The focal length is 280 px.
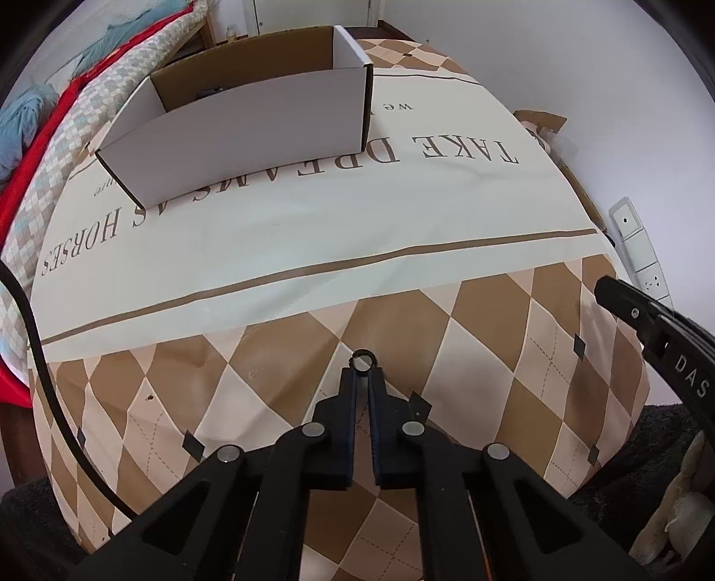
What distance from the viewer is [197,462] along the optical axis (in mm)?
110

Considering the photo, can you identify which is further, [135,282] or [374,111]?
[374,111]

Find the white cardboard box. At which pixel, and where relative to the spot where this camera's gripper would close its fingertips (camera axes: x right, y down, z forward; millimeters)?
(250, 130), offset (-66, -139, 2)

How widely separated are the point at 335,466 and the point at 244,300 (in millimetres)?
102

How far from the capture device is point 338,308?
141 millimetres

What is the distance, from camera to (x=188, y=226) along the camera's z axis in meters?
0.152

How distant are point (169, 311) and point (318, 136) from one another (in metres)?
0.143

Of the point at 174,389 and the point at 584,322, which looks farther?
the point at 584,322

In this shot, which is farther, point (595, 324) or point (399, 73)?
point (399, 73)

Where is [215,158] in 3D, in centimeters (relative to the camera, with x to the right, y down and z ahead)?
(-9.4, -9.5, 14.3)

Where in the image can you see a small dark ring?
[362,359]

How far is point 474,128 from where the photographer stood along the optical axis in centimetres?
19.8

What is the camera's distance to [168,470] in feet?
0.347

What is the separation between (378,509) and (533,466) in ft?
0.311

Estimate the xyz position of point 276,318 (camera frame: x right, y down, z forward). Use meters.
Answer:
(-0.043, 0.008, 0.137)

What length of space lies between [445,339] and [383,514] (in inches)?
3.89

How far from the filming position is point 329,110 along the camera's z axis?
0.134m

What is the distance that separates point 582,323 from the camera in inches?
5.75

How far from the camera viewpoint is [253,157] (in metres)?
0.154
